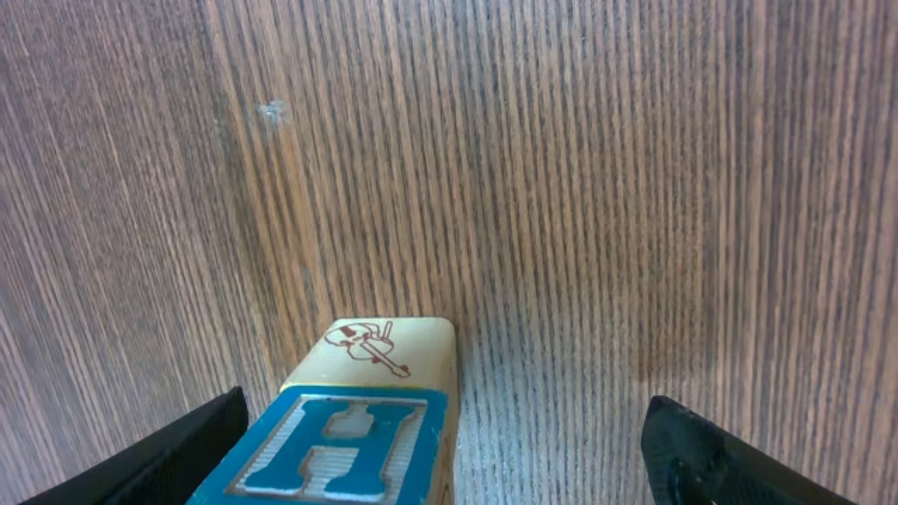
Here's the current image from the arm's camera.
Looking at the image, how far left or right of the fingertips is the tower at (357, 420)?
Left by 1.3cm.
